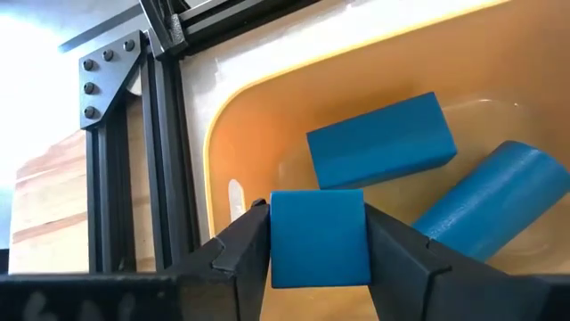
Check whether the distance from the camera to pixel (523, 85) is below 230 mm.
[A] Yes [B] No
A
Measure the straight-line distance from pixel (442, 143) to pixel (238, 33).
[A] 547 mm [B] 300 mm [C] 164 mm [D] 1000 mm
C
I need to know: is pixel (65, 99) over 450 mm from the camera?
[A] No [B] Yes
A
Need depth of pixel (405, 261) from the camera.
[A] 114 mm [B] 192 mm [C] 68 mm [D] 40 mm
C
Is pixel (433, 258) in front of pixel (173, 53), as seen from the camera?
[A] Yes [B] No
A
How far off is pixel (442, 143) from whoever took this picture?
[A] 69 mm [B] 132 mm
B
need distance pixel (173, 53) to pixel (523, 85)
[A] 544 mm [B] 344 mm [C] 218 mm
C
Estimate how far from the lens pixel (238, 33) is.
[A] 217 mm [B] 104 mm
A
